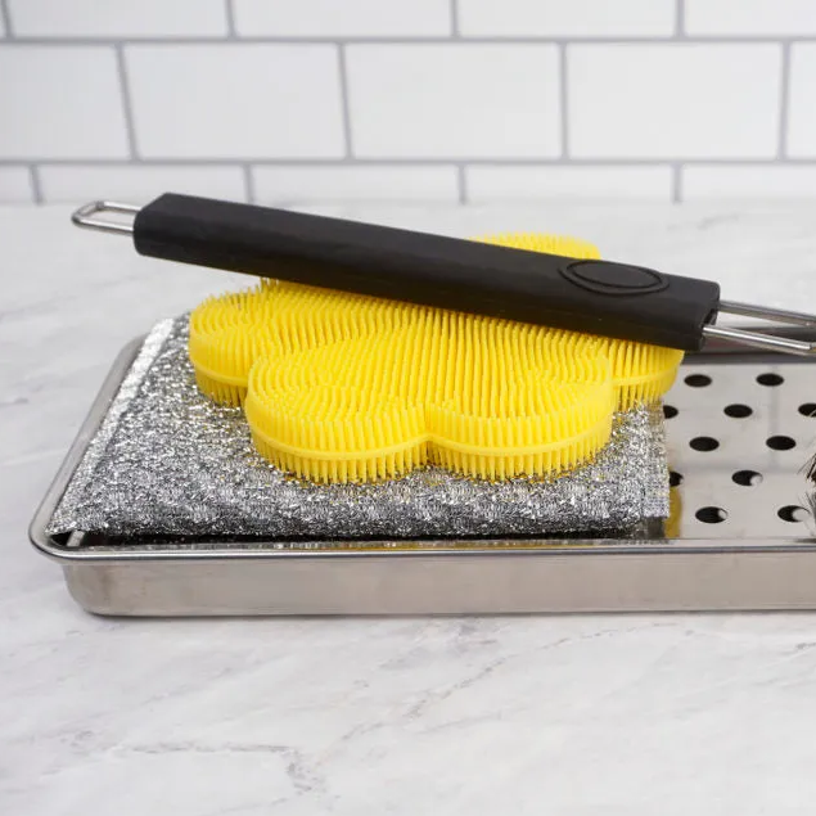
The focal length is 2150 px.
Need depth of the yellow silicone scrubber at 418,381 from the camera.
50.5 centimetres
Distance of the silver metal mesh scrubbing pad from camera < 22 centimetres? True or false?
false
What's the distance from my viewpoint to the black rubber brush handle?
52.4 centimetres
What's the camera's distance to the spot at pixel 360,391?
50.0 centimetres
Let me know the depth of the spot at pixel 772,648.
49.2 centimetres
